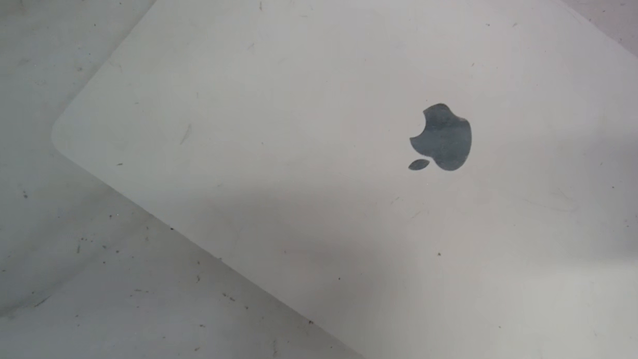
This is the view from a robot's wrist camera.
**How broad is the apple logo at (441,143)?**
2.6 cm.

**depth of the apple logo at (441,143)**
17.8 cm.

